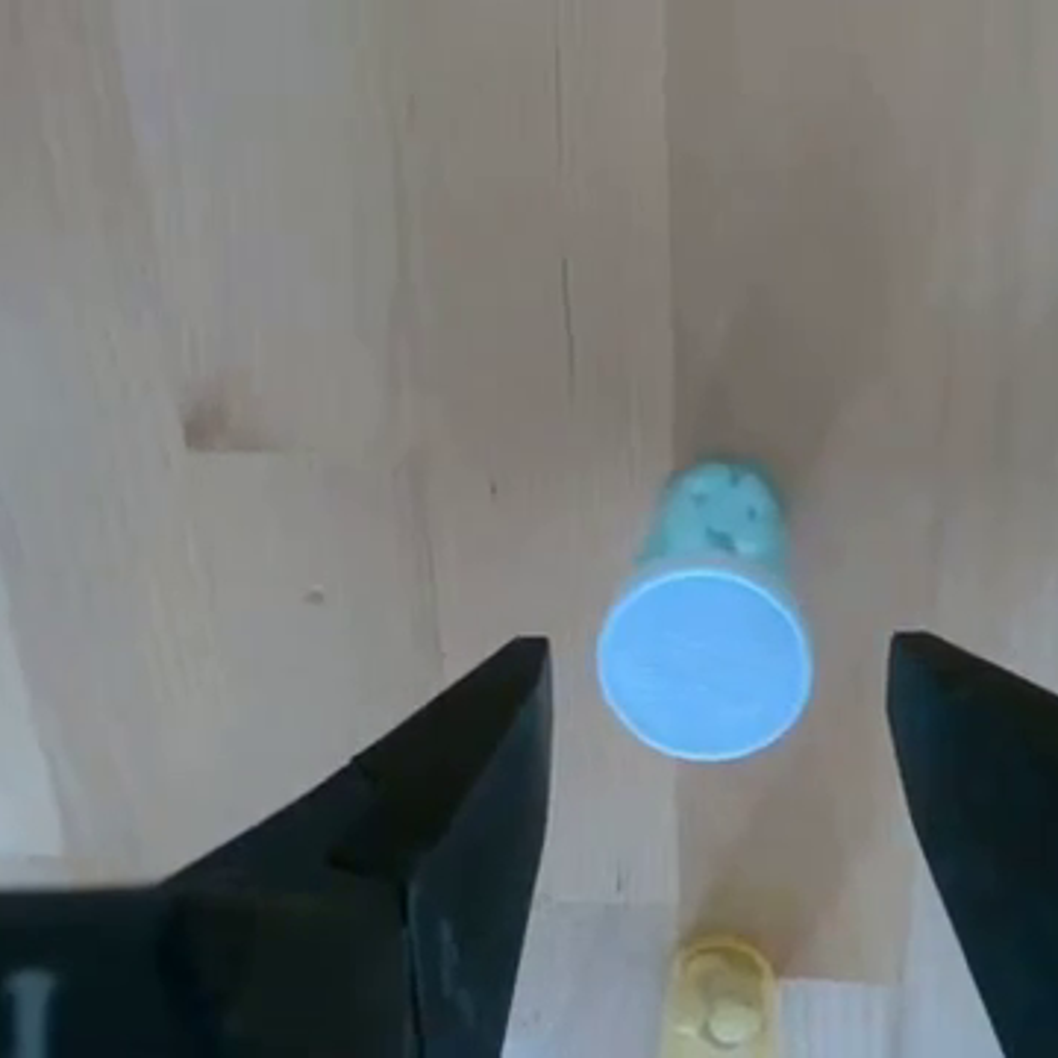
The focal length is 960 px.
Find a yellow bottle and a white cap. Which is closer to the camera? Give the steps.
Yellow bottle: at (721, 997), depth ≈ 19.4 cm
White cap: at (700, 659), depth ≈ 11.6 cm
Compare the depths: 11.6 < 19.4
Answer: white cap
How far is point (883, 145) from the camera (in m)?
0.151
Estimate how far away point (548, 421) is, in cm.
17.2
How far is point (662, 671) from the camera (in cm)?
11.7
